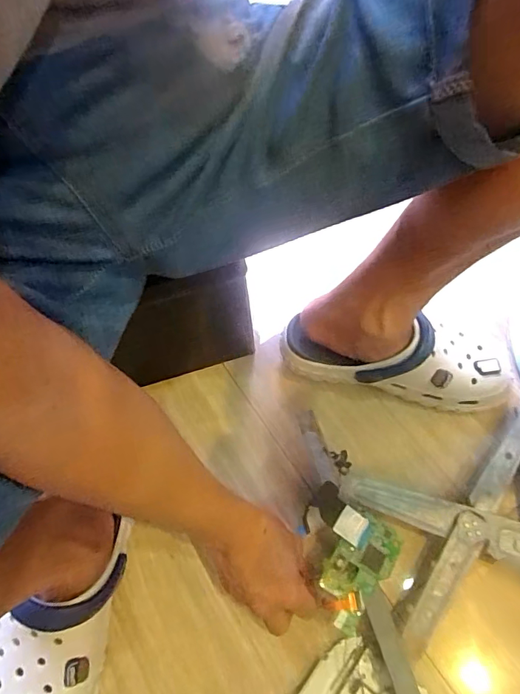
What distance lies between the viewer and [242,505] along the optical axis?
0.419 metres

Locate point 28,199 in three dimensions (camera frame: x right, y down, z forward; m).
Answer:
(-0.145, -0.092, 0.287)

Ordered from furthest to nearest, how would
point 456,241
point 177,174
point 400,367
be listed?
point 400,367 → point 456,241 → point 177,174

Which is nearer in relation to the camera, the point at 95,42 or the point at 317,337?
the point at 95,42

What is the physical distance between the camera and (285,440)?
1.846ft

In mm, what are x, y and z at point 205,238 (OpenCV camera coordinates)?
(-43, -85, 362)

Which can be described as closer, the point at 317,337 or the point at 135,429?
the point at 135,429

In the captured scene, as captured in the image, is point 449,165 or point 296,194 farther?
point 296,194

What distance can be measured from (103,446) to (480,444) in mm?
447

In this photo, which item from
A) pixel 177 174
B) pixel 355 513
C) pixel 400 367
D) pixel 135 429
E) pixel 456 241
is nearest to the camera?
pixel 135 429

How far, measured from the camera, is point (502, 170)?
0.337m

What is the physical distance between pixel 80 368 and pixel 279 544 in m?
0.266

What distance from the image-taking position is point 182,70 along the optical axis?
0.300 meters

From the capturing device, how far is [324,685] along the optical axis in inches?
17.14

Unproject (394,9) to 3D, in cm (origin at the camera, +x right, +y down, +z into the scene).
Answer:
(7.8, -19.4, 26.8)

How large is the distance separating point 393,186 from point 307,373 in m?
0.282

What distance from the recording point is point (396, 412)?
57.1 cm

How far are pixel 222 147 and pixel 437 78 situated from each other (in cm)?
14.1

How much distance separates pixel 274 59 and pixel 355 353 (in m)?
0.305

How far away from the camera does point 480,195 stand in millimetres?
353

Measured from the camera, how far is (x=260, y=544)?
1.341ft

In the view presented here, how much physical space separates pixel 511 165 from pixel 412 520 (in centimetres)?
34.5

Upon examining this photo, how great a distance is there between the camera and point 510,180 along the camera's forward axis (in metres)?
0.334
